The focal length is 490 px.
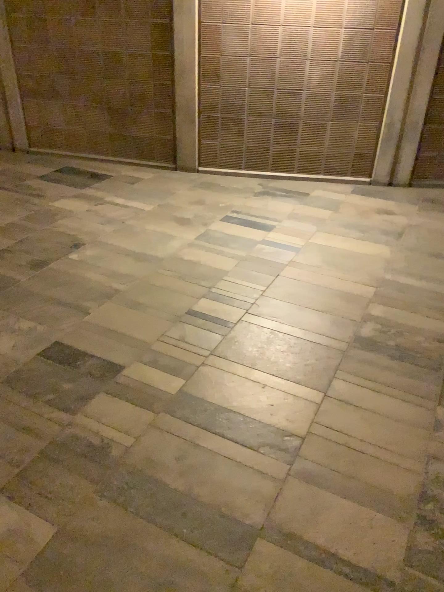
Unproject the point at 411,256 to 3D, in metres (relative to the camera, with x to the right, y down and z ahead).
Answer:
(1.34, -0.23, 3.46)

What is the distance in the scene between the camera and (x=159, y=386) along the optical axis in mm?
2281

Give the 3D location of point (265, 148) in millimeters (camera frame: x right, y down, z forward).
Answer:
(434, -1370, 4754)

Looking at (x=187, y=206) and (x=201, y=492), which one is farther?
(x=187, y=206)

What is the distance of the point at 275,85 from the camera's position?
443 cm

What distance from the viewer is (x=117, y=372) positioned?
235 centimetres

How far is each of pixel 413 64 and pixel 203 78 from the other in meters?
1.83

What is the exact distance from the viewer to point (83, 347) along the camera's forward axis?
2.51 m

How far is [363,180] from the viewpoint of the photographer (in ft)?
15.6

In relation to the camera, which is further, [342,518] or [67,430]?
[67,430]

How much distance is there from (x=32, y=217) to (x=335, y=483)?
309 cm

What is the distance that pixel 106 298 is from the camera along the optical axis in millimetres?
2906

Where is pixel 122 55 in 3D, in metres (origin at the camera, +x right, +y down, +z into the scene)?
(-0.91, -2.17, 4.56)

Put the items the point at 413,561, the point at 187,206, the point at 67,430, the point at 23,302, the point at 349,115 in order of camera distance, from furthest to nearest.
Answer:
the point at 349,115, the point at 187,206, the point at 23,302, the point at 67,430, the point at 413,561

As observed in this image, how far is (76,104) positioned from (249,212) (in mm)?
2217

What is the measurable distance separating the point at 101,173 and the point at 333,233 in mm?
2375

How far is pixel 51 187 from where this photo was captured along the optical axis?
4457mm

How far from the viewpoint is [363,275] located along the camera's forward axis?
10.6 ft

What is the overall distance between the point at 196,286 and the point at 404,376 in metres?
1.31

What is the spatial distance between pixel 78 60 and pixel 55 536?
4364 mm

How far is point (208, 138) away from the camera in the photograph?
479 centimetres

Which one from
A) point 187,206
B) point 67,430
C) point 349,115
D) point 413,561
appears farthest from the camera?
point 349,115

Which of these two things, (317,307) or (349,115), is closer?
(317,307)
